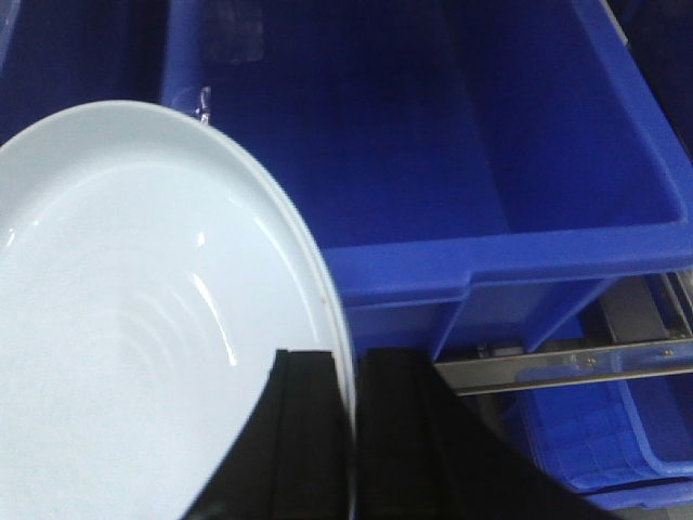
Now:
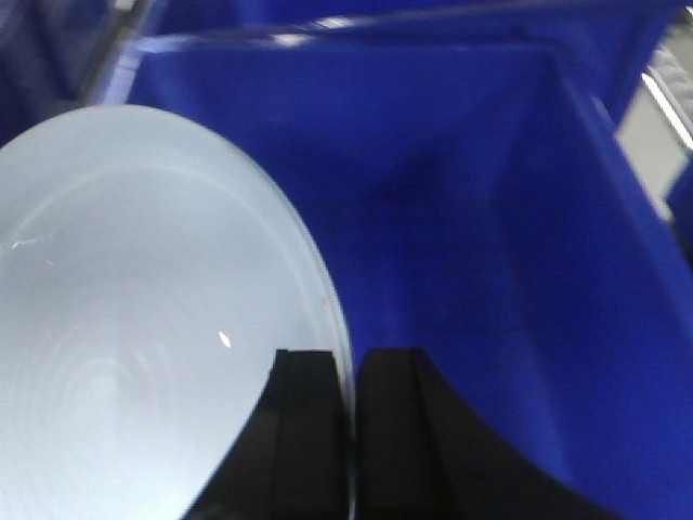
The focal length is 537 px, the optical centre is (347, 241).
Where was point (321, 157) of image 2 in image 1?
out of view
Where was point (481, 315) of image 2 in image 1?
[429, 57]
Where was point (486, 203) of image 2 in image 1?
out of view
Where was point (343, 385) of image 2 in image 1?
on the gripper
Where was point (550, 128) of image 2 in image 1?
out of view
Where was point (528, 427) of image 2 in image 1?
[463, 129]
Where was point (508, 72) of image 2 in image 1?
out of view
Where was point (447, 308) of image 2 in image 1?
[400, 53]
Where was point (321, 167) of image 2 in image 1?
out of view
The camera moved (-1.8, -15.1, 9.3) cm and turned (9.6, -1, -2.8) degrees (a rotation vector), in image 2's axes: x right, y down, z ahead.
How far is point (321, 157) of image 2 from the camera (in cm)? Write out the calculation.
Match in image 1: out of view, so can't triangulate
Estimated depth ~ 48.3 cm
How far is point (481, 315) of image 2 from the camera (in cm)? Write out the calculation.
Match in image 1: (429, 57)
Lens distortion: small
Without the rotation = (429, 57) rotated by (-9.6, 1, 2.8) degrees = (441, 157)
Disparity in y = 157 - 315 = -158 px
Pixels from centre = 157 - 241 = -84 px
Depth = (focal length * move down - pixels from centre * move ahead) / disparity = (537 * (-15.1) - (-84) * 9.3) / (-158) = (-8108.7 - (-781.2)) / (-158) = -7327.5 / (-158) = 46.4 cm
